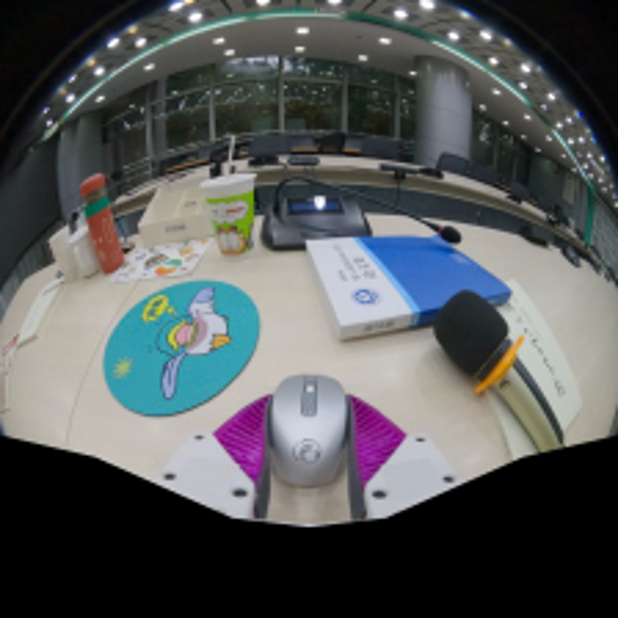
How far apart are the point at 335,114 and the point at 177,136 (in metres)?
3.27

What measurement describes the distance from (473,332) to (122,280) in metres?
0.54

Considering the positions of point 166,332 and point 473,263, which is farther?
point 473,263

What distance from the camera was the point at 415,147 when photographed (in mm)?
3013

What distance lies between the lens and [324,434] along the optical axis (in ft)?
0.40

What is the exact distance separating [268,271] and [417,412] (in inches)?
11.05

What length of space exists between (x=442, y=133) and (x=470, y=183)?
176.4 cm

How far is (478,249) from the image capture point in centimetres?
46.7

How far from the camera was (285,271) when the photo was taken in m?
0.36

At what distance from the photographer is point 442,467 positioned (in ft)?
0.23

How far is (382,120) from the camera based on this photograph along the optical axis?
3.80m

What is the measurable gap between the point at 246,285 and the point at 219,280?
0.163ft

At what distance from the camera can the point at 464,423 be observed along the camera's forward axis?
0.17 meters

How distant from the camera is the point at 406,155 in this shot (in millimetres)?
4279

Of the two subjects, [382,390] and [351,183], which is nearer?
[382,390]

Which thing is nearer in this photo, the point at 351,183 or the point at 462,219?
the point at 351,183

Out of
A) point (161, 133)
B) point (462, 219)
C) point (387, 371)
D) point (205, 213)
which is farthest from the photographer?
point (161, 133)

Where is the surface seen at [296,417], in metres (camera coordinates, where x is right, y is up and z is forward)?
(-0.007, -0.063, 0.128)

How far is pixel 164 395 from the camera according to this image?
193mm

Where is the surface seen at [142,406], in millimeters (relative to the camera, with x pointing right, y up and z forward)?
(-165, -97, 179)

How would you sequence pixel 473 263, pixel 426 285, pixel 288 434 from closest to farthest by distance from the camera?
1. pixel 288 434
2. pixel 426 285
3. pixel 473 263

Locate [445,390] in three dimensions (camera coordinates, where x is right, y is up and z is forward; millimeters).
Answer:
(136, -82, 203)

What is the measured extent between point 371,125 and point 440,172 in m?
3.92
